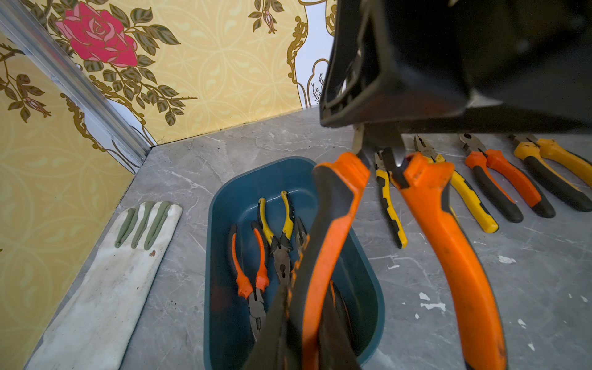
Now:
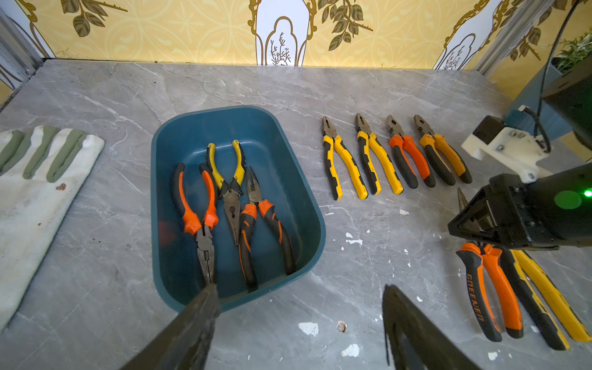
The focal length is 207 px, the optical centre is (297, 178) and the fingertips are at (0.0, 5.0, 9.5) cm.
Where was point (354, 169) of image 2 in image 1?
[418, 206]
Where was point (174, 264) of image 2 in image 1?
[226, 336]
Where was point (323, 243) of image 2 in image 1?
[383, 315]
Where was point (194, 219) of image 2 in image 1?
[245, 283]
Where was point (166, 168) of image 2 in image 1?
[223, 229]
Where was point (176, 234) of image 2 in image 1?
[230, 299]
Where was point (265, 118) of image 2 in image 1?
[307, 166]
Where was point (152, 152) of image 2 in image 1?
[209, 219]
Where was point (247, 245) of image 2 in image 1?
[296, 313]
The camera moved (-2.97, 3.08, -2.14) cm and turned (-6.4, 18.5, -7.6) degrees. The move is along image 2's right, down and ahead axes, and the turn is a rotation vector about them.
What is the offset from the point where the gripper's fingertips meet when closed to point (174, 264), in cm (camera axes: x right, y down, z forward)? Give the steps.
In image 1: (226, 336)
Lens distortion: small
With the camera's turn undone = (226, 336) rotated by (6.4, -18.5, 7.6) degrees = (126, 312)
Parallax in x = 126 − 174 = -48 px
Pixels from centre = 126 − 297 = -171 px
Depth = (focal length × move right − pixels from centre × move ahead) ÷ parallax = (207 × (-2.97) − (-171) × (-2.14)) ÷ (-48) = (-614.79 − 365.94) ÷ (-48) = -980.73 ÷ (-48) = 20.4 cm
Right of the camera ≈ -12.2 cm
Down from the camera ≈ 7.9 cm
From the fingertips = (right, down, depth) − fingertips = (-12.2, 7.9, 20.4) − (0.0, 5.0, 9.5) = (-12.2, 2.9, 10.9) cm
If I closed now, would that point be between the fingertips? no
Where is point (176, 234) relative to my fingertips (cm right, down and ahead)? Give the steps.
In image 1: (230, 299)
Lens distortion: small
With the camera's turn undone = (230, 299) rotated by (6.4, -18.5, 7.6) degrees = (134, 273)
Parallax in x = 134 − 176 = -42 px
Pixels from centre = 134 − 297 = -163 px
Depth = (focal length × move right − pixels from centre × move ahead) ÷ parallax = (207 × (-2.97) − (-163) × (-2.14)) ÷ (-42) = (-614.79 − 348.82) ÷ (-42) = -963.61 ÷ (-42) = 22.9 cm
Right of the camera ≈ -13.4 cm
Down from the camera ≈ 5.8 cm
From the fingertips = (right, down, depth) − fingertips = (-13.4, 5.8, 22.9) − (0.0, 5.0, 9.5) = (-13.4, 0.8, 13.4) cm
If I closed now, would that point be between the fingertips? no
